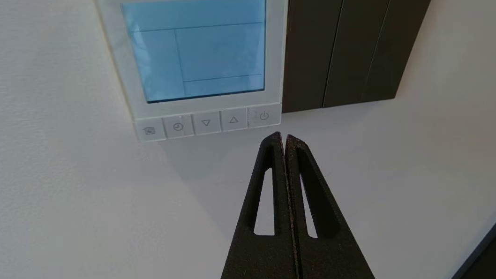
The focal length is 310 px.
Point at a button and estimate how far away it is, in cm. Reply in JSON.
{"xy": [234, 117], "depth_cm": 18.3}
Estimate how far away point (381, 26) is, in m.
0.177
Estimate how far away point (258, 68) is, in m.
0.167
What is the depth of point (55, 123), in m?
0.168
